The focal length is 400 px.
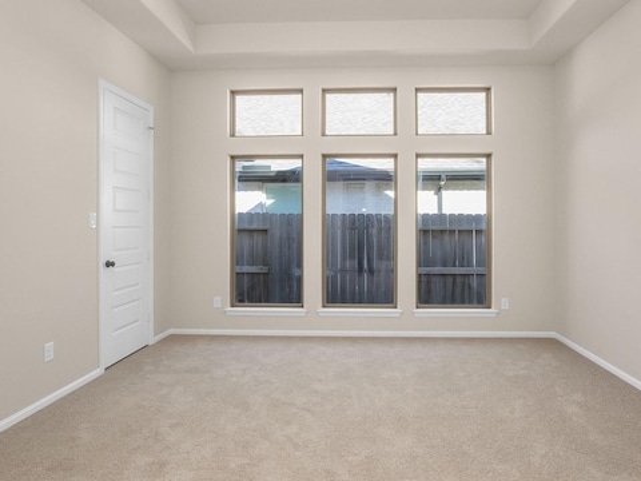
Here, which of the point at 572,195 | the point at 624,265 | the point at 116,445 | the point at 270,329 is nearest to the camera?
the point at 116,445

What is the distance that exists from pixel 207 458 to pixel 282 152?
125 inches

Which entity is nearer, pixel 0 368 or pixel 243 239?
pixel 0 368

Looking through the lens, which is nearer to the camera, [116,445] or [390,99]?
[116,445]

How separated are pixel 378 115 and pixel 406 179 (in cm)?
79

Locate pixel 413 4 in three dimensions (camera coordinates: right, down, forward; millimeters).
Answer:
(866, -2176, 3623)

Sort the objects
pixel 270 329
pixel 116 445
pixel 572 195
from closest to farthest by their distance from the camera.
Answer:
pixel 116 445
pixel 572 195
pixel 270 329

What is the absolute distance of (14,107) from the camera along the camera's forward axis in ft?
8.71

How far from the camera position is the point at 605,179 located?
3.22 m

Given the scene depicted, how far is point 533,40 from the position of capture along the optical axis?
3684 millimetres

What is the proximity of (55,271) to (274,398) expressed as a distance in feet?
5.86

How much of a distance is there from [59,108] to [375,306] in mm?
3329

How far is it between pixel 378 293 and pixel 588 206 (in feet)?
7.40

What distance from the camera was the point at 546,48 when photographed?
3742mm

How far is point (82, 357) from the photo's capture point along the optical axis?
10.6 ft

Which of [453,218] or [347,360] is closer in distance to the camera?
[347,360]

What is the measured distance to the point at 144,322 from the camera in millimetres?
4123

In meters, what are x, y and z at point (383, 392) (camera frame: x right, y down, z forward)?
(0.47, 1.10, 2.86)

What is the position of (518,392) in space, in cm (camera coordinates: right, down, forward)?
(144, 110, 279)

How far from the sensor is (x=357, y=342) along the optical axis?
163 inches

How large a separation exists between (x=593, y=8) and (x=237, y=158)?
3.63 m

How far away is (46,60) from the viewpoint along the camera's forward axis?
9.52ft

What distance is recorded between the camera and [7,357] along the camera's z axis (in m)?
2.60
